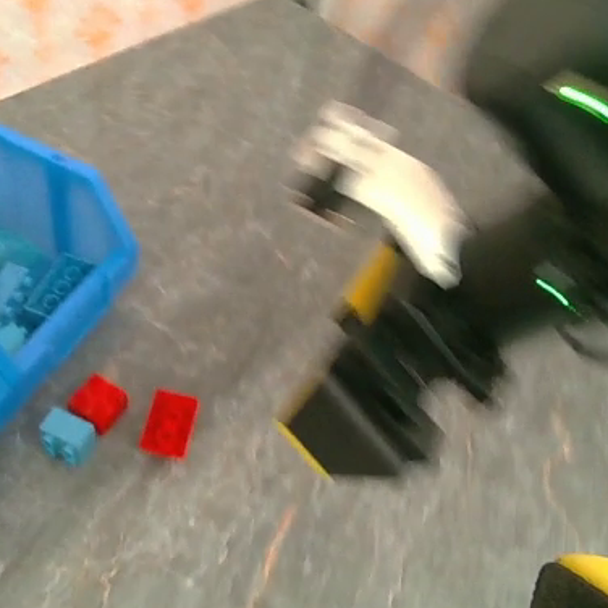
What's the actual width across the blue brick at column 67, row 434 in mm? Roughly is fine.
Maybe 38 millimeters.
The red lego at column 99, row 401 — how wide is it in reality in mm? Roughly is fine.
Close to 35 millimeters.
